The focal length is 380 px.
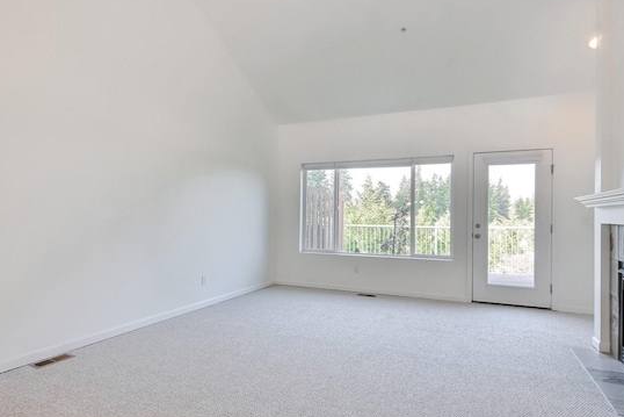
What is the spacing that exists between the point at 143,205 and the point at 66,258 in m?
0.92

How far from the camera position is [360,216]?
19.2 ft

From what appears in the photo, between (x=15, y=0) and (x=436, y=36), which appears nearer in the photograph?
(x=15, y=0)

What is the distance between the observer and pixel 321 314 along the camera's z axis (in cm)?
433

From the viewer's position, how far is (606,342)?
3170 millimetres

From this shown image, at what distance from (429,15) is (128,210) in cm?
367

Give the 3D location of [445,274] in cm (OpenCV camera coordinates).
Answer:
(182, 90, 515)

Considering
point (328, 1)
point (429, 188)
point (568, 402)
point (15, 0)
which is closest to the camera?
point (568, 402)

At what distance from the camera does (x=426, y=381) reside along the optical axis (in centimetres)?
257

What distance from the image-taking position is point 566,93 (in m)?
4.62

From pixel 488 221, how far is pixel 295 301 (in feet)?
9.01

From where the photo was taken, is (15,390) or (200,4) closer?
(15,390)

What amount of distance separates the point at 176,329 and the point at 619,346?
383cm

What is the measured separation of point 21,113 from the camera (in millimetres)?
2809

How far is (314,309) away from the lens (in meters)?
4.54

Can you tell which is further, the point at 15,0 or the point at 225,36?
the point at 225,36

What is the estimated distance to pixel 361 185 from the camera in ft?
19.2

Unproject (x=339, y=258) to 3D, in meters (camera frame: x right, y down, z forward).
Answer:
(0.42, 0.77, 5.83)

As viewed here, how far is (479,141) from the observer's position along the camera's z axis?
5056mm

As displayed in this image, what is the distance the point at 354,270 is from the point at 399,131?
2.15 metres

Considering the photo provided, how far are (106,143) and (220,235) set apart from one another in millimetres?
1884

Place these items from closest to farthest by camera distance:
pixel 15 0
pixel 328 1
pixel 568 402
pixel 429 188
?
1. pixel 568 402
2. pixel 15 0
3. pixel 328 1
4. pixel 429 188

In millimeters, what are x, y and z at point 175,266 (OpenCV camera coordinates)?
(-1543, 657, 4226)
